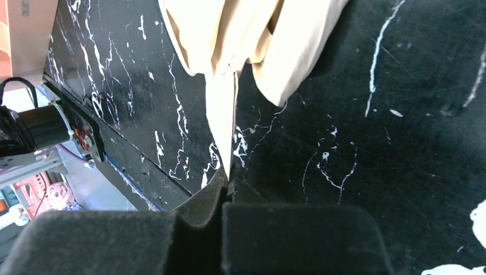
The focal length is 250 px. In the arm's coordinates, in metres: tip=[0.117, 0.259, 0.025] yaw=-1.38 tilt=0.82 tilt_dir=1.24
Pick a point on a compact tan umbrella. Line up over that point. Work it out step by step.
Compact tan umbrella: at (269, 34)
Spot straight below the gripper: (244, 160)
Gap right in the picture ≈ 0.029 m
Gap up in the picture ≈ 0.078 m
Picture right, in the arm's axes = (cos(yaw), sin(yaw)) = (cos(-1.38), sin(-1.38)) = (0.190, -0.982)
Picture up, in the arm's axes = (-sin(yaw), cos(yaw)) = (0.982, 0.190)
Move = gap right · picture right + gap up · picture up = 0.029 · (0.190, -0.982) + 0.078 · (0.982, 0.190) = (0.082, -0.014) m
New position = tip + move = (0.117, 0.259) + (0.082, -0.014) = (0.199, 0.245) m
Distance to move = √(0.082² + (-0.014)²) = 0.083 m
Lined up already (within 0.02 m)? 0.083 ≥ 0.02, so no
